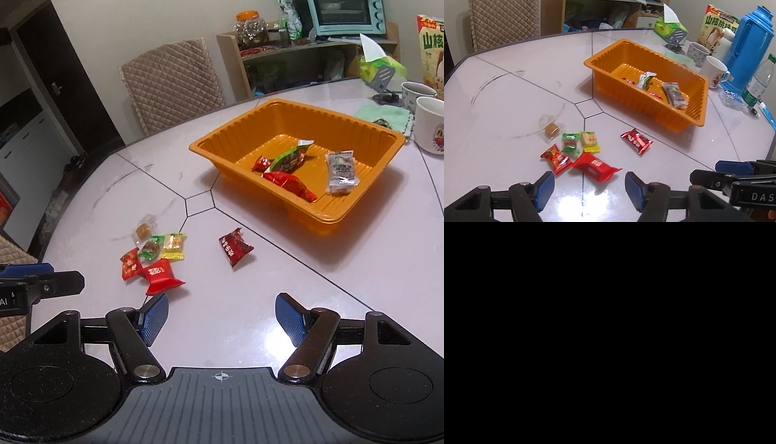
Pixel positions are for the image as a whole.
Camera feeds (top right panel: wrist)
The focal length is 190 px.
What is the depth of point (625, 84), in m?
0.354
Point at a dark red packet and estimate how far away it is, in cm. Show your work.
Location: (636, 141)
Edge pixels: (628, 131), (647, 149)
Apparent size = √((647 − 628)² + (149 − 131)²) = 26 px
Real size ≈ 4.9 cm
Distance = focal length × real size ÷ apparent size = 190 × 4.9 ÷ 26 = 35.8 cm
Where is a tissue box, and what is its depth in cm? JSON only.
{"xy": [669, 27], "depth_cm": 67.8}
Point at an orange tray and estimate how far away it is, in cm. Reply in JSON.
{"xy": [699, 118], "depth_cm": 32.4}
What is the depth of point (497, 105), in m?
0.367
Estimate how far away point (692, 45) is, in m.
0.579
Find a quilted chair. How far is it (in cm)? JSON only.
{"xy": [503, 6], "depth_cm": 85.5}
